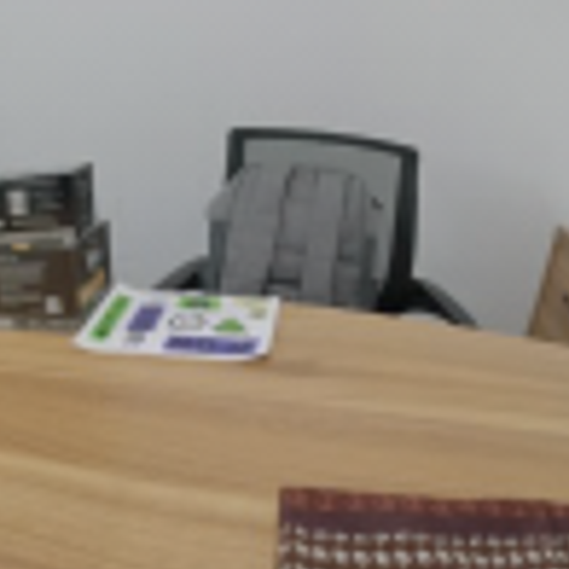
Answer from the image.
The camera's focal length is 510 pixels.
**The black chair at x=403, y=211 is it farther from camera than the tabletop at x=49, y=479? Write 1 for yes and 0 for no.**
1

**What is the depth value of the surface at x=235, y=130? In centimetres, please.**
It's about 108.7 cm away.

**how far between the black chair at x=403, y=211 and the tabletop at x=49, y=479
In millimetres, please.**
Roughly 912 mm.

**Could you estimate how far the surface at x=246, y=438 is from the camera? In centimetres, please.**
It's roughly 36.4 cm from the lens.

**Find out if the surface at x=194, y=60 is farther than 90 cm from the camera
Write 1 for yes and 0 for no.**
1

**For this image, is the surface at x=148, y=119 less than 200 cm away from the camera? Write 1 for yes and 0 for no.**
1

